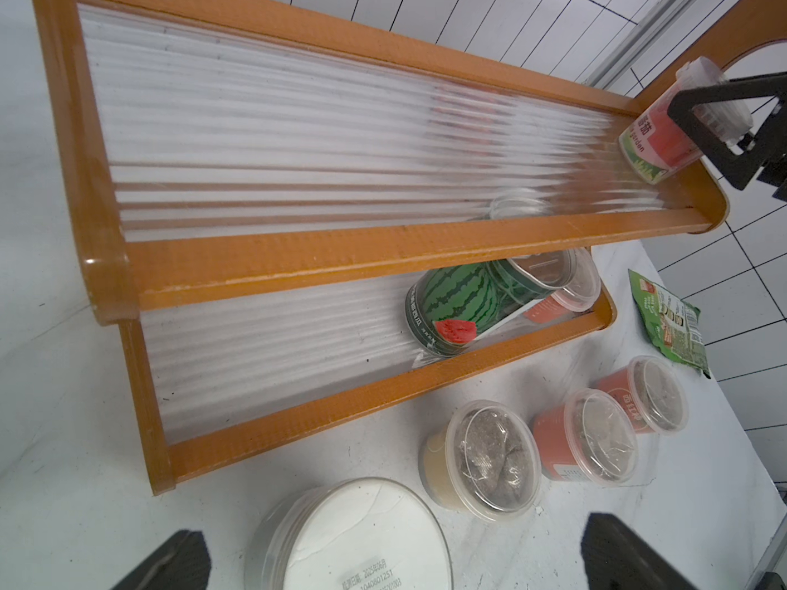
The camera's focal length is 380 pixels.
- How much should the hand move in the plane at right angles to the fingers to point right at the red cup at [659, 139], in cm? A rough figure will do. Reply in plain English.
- Needs 22 cm to the right and 8 cm up to point at the red cup at [659, 139].
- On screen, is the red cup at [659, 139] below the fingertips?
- No.
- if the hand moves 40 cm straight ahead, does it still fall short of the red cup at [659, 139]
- no
